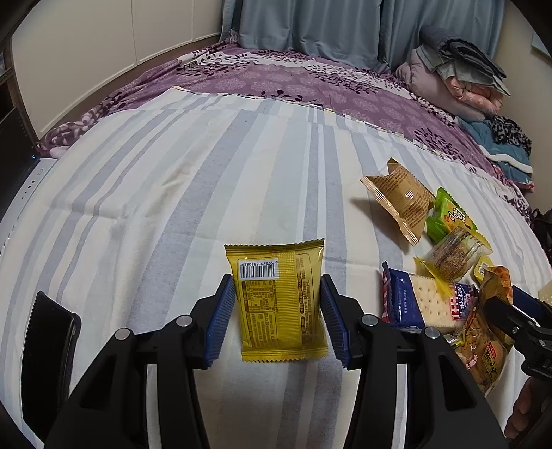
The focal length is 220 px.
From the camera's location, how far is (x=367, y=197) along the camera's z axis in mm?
225

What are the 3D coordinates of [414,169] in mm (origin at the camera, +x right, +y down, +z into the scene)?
(217, -86, 282)

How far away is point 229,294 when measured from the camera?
108mm

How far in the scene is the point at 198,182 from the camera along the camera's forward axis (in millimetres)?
212

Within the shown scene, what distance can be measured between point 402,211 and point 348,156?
0.133m

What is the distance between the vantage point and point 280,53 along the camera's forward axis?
3.062 ft

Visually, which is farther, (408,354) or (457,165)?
(457,165)

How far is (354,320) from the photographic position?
0.258 feet

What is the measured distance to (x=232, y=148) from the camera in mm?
256

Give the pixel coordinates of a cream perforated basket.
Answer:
[550, 294]

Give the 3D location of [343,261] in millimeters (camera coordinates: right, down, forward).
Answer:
(56, 30, 171)

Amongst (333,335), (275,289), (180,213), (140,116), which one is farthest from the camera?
(140,116)

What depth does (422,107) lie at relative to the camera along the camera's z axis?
2.534ft

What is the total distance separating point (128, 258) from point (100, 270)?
4.3cm

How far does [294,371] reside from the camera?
11.9cm

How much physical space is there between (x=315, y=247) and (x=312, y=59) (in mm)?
1150

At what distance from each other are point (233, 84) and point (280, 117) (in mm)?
378

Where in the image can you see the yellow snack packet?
[281, 297]

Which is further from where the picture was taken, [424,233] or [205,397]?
[424,233]
